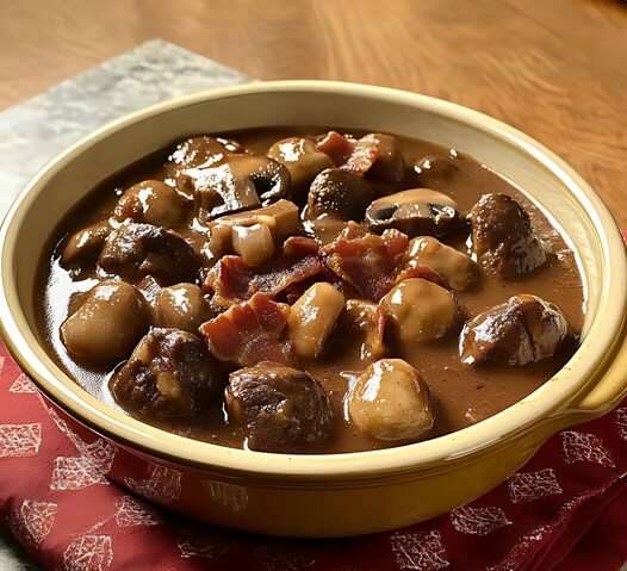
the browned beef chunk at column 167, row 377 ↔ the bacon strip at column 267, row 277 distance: 77 mm
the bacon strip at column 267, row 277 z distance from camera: 589 mm
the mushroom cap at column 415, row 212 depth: 614 mm
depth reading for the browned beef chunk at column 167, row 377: 529 mm
